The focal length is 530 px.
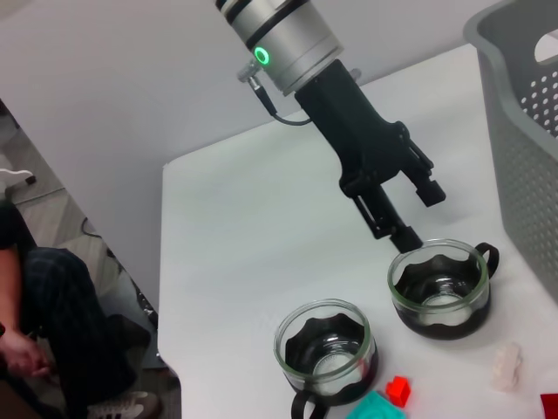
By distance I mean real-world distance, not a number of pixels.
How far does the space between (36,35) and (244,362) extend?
0.500 meters

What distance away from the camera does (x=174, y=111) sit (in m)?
0.773

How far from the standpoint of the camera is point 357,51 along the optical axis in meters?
0.775

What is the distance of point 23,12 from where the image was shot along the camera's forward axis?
66.0 centimetres

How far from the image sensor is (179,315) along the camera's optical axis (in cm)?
54.6

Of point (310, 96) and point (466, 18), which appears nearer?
point (310, 96)

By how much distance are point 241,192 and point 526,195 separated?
37.6 cm

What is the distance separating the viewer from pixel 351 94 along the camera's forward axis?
0.399 metres

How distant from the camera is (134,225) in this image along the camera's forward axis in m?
0.881

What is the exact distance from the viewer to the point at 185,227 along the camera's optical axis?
2.189 feet

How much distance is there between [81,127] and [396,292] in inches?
21.52

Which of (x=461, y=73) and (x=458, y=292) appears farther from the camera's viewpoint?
(x=461, y=73)

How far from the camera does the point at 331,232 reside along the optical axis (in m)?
0.563

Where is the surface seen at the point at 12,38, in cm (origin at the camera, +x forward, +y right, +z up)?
(67.6, -34.5, 22.0)

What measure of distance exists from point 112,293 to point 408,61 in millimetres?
1259

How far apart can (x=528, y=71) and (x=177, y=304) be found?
0.398m

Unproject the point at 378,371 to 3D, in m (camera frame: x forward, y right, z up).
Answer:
(0.416, 0.074, -0.125)

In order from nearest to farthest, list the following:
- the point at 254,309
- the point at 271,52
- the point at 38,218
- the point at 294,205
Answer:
the point at 271,52
the point at 254,309
the point at 294,205
the point at 38,218

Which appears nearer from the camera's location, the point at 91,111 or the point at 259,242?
the point at 259,242

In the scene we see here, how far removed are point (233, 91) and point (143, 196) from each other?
0.750 feet

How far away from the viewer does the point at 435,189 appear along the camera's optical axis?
0.465 m

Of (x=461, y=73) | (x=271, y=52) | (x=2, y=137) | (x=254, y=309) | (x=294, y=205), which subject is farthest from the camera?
(x=2, y=137)

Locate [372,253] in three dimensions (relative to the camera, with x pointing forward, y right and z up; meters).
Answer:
(0.518, 0.086, -0.040)
